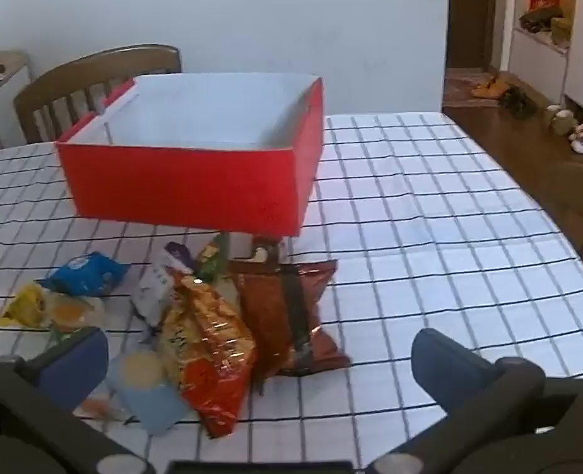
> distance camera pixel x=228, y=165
approximately 43.7 centimetres
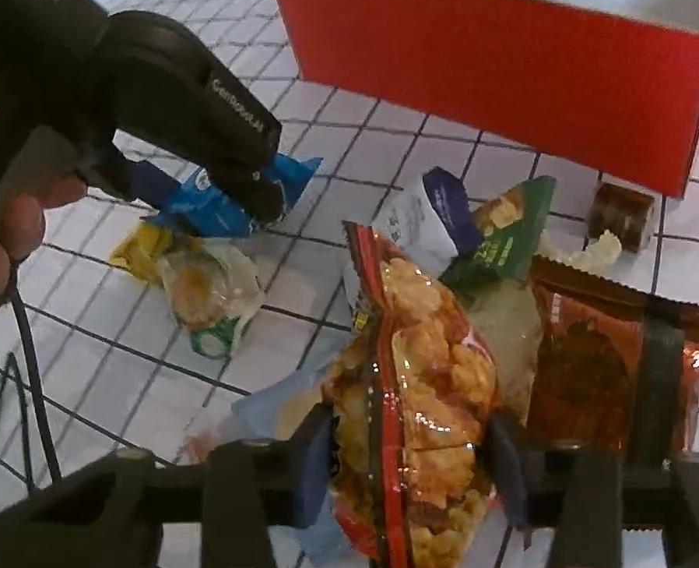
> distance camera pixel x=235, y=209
approximately 26.9 centimetres
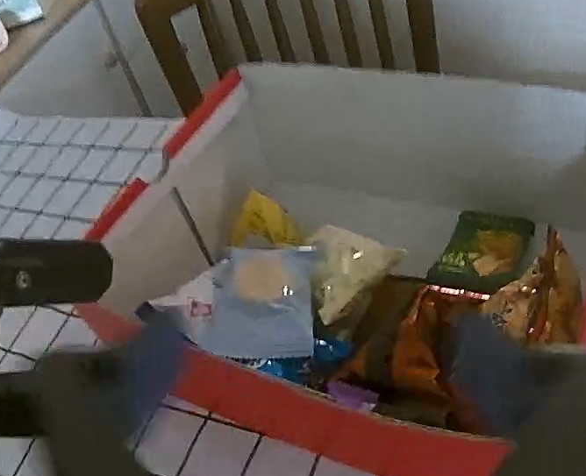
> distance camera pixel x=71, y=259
approximately 17.8 centimetres
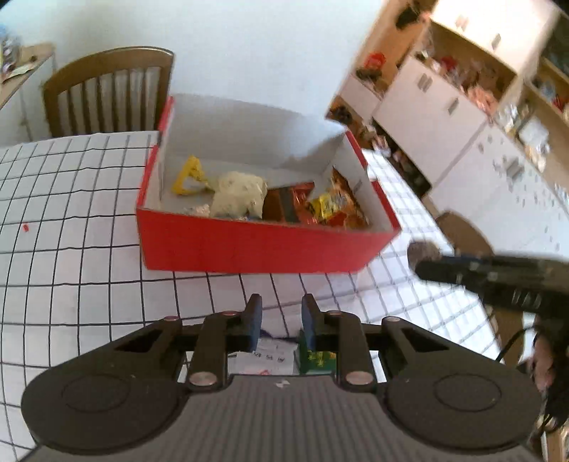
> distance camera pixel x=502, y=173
approximately 136.8 centimetres
